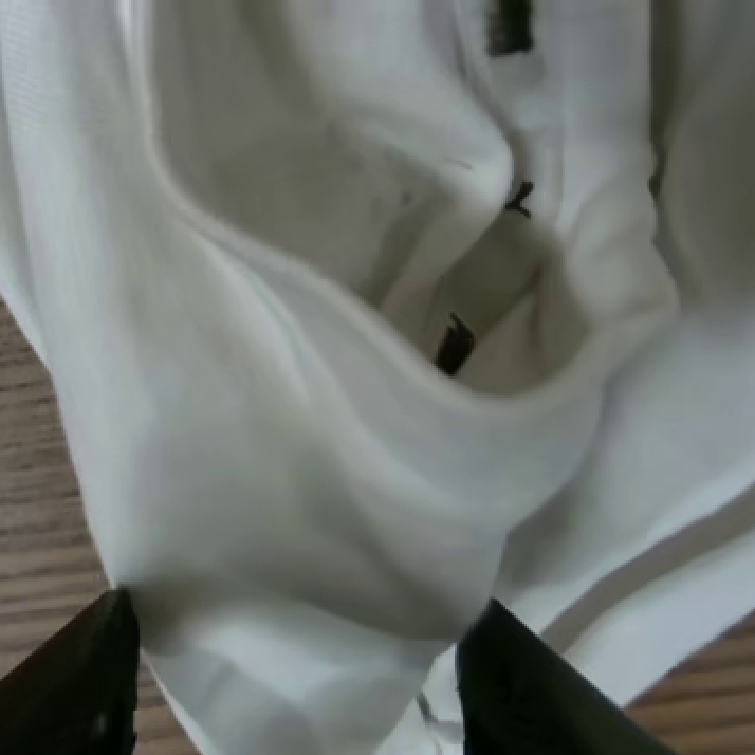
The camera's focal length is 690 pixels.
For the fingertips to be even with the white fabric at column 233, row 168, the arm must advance 1 cm.
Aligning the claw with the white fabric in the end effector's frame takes 1 cm to the left and 6 cm up.
